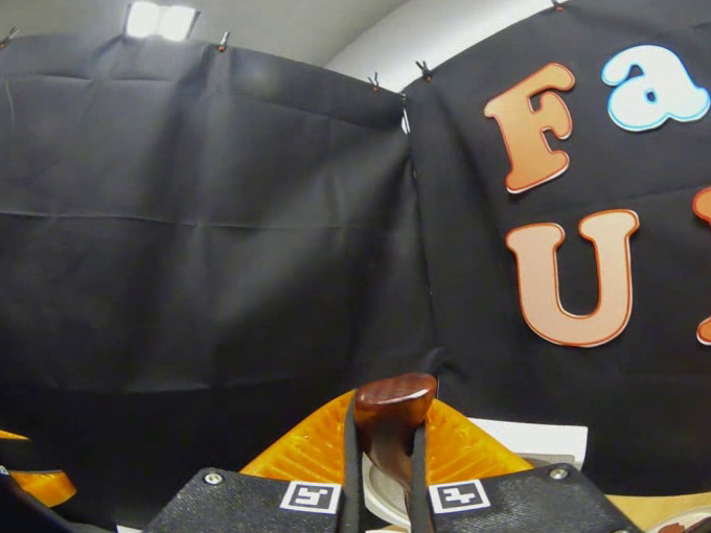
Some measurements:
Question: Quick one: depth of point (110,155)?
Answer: 54.6 cm.

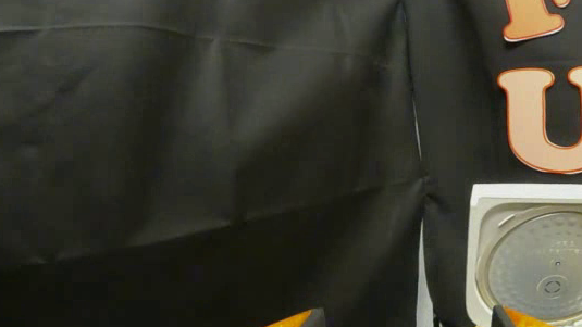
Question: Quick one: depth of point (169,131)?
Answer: 57.7 cm.

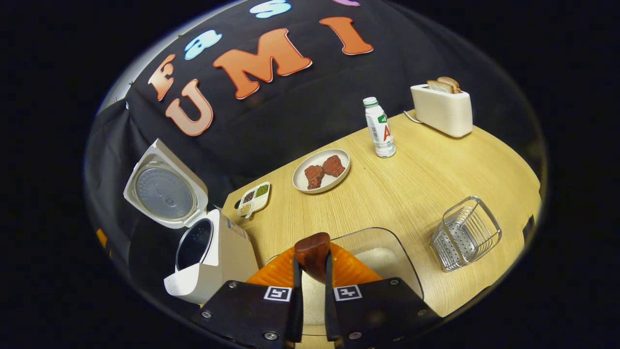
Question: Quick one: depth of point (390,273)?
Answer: 19.1 cm.

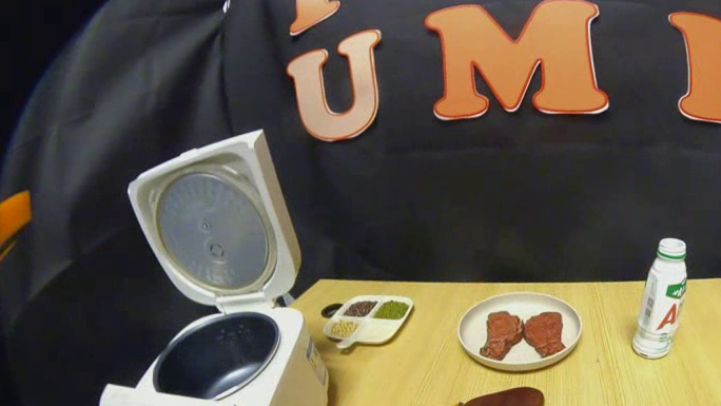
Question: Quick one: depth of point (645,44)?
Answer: 44.8 cm.

